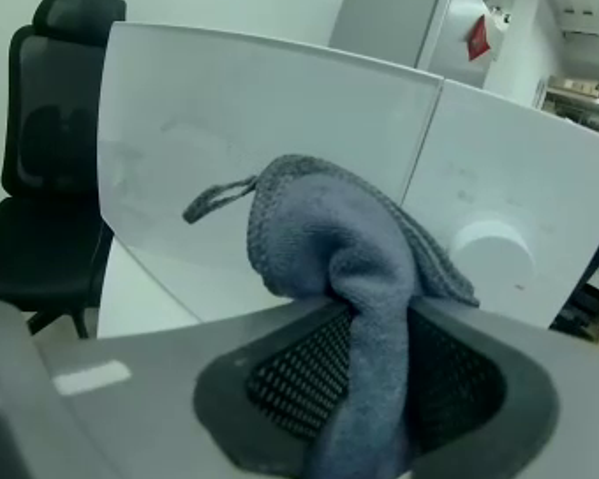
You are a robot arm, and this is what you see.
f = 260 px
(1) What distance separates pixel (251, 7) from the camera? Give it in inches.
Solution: about 34.0 in
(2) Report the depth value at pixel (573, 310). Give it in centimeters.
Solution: about 94.5 cm
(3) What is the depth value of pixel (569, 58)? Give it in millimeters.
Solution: about 1560 mm
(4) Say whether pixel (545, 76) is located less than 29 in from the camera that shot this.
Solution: no
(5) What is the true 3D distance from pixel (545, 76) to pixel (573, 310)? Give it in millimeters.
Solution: about 2760 mm
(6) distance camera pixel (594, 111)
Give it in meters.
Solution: about 1.499 m
